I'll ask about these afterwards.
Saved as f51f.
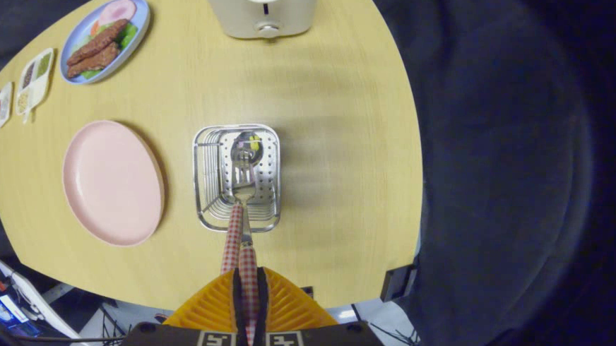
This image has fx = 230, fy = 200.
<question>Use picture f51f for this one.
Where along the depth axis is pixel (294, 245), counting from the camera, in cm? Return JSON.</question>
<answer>{"estimate_cm": 29.0}</answer>
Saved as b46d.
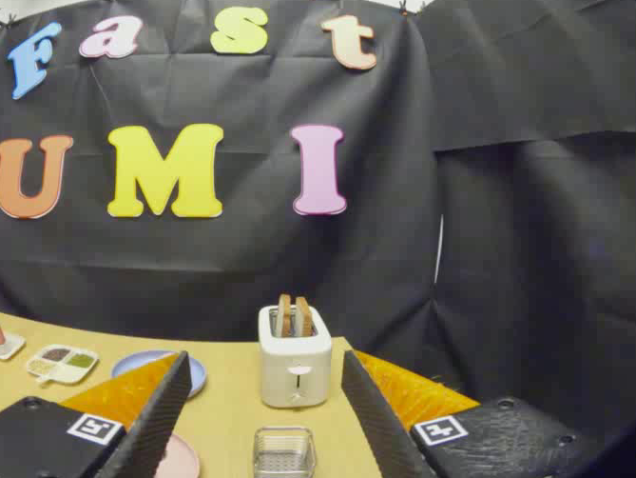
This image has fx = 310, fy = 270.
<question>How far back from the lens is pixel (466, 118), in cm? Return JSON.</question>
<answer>{"estimate_cm": 81.5}</answer>
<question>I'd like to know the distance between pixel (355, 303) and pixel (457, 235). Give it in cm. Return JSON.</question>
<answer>{"estimate_cm": 39.7}</answer>
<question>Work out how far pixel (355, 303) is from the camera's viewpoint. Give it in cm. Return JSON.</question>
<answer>{"estimate_cm": 94.4}</answer>
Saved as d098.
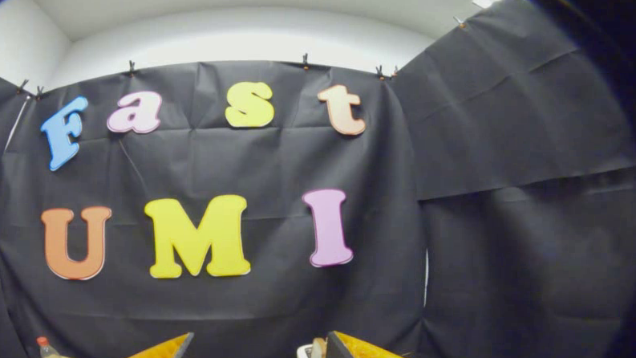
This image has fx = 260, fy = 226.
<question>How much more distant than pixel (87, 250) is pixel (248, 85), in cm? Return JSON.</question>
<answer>{"estimate_cm": 43.4}</answer>
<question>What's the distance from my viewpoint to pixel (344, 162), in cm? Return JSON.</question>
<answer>{"estimate_cm": 101.8}</answer>
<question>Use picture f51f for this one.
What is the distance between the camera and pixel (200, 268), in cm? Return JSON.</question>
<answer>{"estimate_cm": 27.7}</answer>
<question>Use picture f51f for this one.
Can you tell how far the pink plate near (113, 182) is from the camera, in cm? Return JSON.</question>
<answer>{"estimate_cm": 23.9}</answer>
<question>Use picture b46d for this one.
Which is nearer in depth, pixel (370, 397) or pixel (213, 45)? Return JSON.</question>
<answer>{"estimate": "pixel (370, 397)"}</answer>
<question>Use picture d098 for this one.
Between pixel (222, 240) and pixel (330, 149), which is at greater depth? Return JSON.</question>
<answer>{"estimate": "pixel (330, 149)"}</answer>
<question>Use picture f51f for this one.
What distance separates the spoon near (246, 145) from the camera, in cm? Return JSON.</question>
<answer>{"estimate_cm": 25.4}</answer>
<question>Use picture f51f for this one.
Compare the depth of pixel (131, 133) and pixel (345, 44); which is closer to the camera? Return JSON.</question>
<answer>{"estimate": "pixel (131, 133)"}</answer>
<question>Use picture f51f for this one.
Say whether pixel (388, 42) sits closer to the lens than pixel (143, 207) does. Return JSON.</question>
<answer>{"estimate": false}</answer>
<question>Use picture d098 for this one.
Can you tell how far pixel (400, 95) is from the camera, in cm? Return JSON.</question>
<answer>{"estimate_cm": 119.6}</answer>
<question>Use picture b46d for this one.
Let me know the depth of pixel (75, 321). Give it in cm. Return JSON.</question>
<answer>{"estimate_cm": 69.2}</answer>
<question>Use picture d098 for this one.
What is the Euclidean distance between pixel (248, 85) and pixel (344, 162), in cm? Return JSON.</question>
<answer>{"estimate_cm": 54.7}</answer>
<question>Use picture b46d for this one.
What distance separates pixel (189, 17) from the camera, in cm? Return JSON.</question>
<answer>{"estimate_cm": 70.8}</answer>
